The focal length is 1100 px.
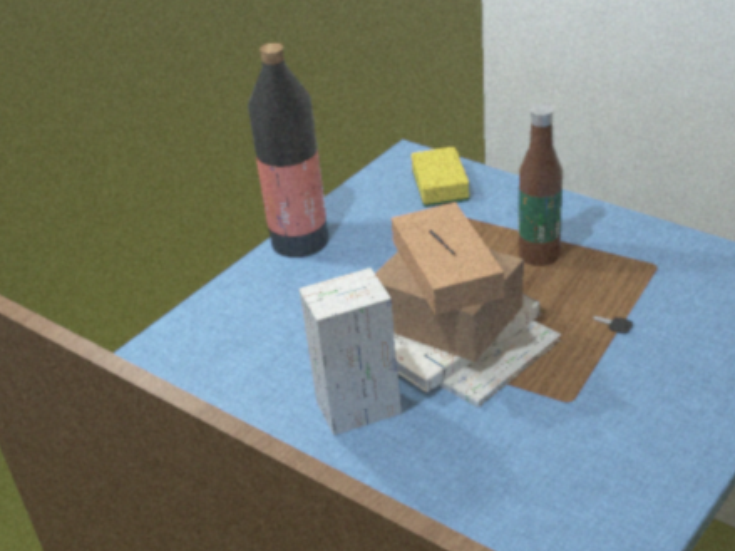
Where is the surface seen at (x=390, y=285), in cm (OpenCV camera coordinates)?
(2.9, 1.3, 138.4)

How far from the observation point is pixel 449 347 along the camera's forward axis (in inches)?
54.32

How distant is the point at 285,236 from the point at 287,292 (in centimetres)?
9.3

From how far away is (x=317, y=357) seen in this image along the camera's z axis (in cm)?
128.6

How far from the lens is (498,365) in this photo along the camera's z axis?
1391 mm

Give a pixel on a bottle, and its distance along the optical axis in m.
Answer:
(287,158), 1.540 m

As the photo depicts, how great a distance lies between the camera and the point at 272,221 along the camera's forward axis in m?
1.619

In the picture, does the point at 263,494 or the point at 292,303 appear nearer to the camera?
the point at 263,494

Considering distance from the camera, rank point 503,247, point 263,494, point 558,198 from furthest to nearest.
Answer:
1. point 503,247
2. point 558,198
3. point 263,494

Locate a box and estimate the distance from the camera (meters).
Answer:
(442,268), 1.335 meters

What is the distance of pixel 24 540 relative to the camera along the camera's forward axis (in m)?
2.395

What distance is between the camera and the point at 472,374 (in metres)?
1.382

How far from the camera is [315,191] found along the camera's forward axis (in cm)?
159.3

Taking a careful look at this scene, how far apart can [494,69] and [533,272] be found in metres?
0.608

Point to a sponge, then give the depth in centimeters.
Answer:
(439,176), 172.1 centimeters

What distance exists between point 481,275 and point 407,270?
12.3 centimetres

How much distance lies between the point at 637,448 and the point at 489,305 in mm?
245

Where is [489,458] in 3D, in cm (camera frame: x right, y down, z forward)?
(14.3, 21.3, 127.8)

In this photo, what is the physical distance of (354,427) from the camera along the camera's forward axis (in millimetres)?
1334

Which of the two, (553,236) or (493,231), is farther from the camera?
(493,231)
